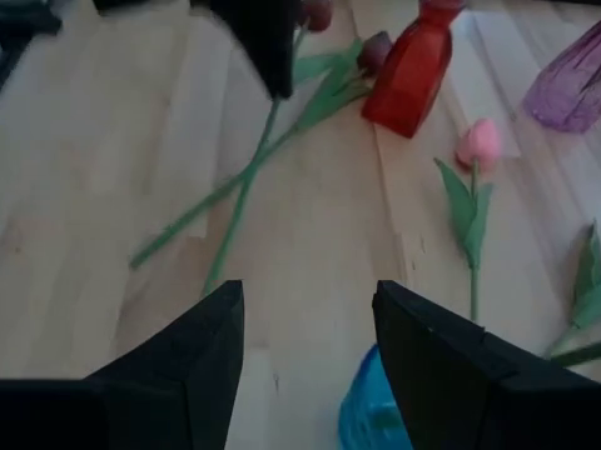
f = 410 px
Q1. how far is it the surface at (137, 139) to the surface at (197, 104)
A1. 2.6 inches

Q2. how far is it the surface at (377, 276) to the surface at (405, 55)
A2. 7.0 inches

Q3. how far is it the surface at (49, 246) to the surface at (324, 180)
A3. 8.1 inches

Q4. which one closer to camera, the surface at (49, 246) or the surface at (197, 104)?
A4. the surface at (49, 246)

